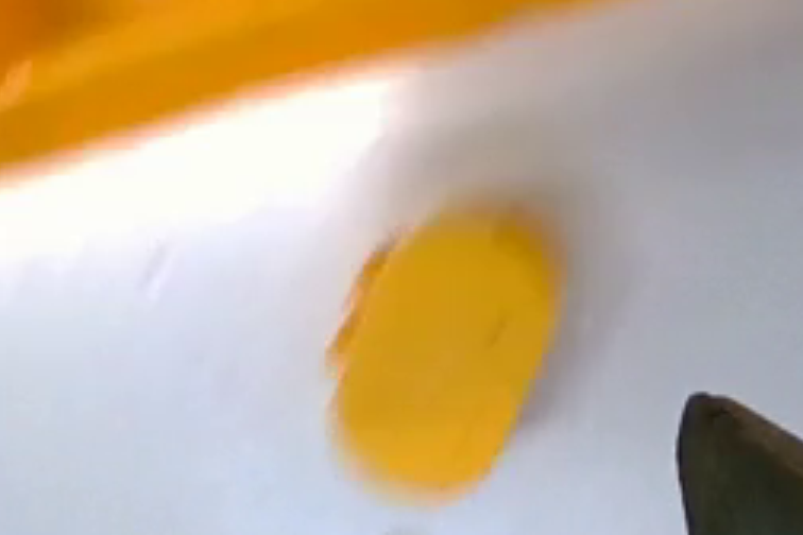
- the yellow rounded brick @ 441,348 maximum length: 62 mm
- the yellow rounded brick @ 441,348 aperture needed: 41 mm
